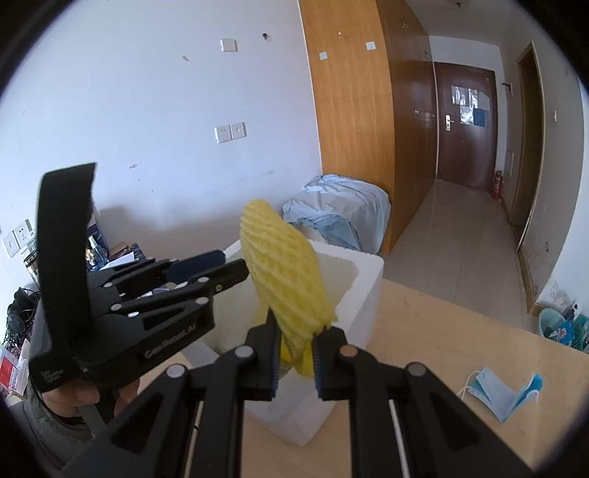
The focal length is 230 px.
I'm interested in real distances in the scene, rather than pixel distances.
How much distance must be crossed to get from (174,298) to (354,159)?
1.576 meters

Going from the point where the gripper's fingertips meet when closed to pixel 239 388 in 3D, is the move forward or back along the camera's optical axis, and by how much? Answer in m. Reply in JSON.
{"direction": "back", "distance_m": 0.066}

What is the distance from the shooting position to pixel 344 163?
152.8cm

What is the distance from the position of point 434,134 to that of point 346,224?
2695 mm

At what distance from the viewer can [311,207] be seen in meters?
1.327

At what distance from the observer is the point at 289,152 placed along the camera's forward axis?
137.3cm

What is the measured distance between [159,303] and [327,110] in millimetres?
1645

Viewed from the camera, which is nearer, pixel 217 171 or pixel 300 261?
pixel 300 261

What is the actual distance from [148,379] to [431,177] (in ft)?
11.368

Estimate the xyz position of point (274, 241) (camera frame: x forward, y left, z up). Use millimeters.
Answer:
(104, 9, 4)

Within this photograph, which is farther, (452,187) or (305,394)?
(452,187)

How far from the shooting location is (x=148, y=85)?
0.611 metres

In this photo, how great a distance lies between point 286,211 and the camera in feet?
4.666

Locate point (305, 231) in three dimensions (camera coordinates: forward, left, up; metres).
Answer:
(1.374, -0.065, 0.115)

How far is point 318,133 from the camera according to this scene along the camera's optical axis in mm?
1516

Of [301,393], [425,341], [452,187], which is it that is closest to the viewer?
[301,393]

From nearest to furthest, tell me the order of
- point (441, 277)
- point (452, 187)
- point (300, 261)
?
point (300, 261) → point (441, 277) → point (452, 187)

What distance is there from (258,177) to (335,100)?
0.778 metres

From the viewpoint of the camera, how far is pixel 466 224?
1897 millimetres

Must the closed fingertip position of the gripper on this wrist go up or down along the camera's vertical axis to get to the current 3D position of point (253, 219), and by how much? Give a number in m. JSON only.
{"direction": "up", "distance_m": 0.053}

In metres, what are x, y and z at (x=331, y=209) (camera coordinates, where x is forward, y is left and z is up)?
(1.232, -0.204, 0.227)

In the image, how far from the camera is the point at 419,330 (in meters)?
0.301

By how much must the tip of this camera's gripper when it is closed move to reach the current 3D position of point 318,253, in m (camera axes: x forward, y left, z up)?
(0.108, -0.024, 0.033)

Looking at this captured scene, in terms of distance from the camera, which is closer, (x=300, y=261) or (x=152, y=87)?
(x=300, y=261)

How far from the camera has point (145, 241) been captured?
0.859m

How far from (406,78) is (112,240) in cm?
209.6

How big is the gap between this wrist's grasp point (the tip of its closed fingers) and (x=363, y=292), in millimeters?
73
